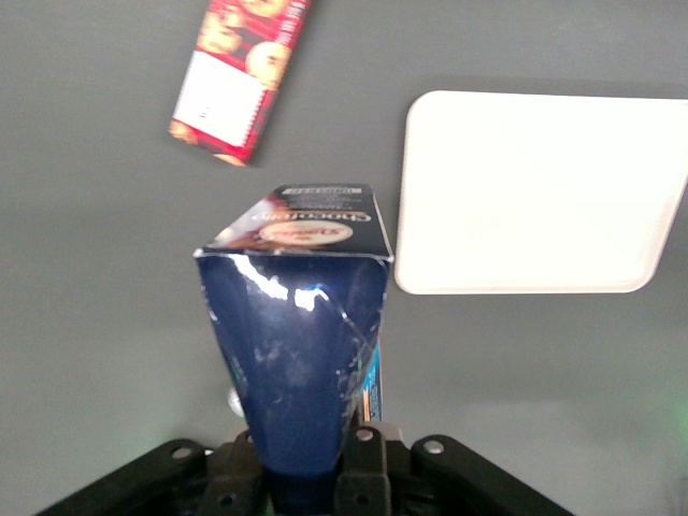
Question: does pixel x=79, y=371 sit closer to the lens than pixel x=74, y=238 does
Write 1 for yes and 0 for no.
Answer: 0

Question: does the tray seen at x=538, y=194 sit closer to the lens than pixel x=574, y=31 does
Write 1 for yes and 0 for no.
Answer: 0

Question: does pixel x=28, y=438 sit closer to the lens than pixel x=369, y=31 does
Write 1 for yes and 0 for no.
Answer: 0

Question: does pixel x=628, y=287 sit closer to the lens than pixel x=245, y=330 does
Write 1 for yes and 0 for no.
Answer: 0

Question: How far is pixel x=369, y=31 to the tray seen at x=538, y=194? Reply in plain English.
Answer: Looks like 25.2 centimeters.

Question: dist pixel x=79, y=371 to pixel x=628, y=287? Reply in plain English.
Answer: Close to 70.4 centimeters.

Question: How far do you reckon pixel x=245, y=330 is from pixel x=574, y=31? Reply in plain English.
Answer: Estimated: 46.6 centimeters.

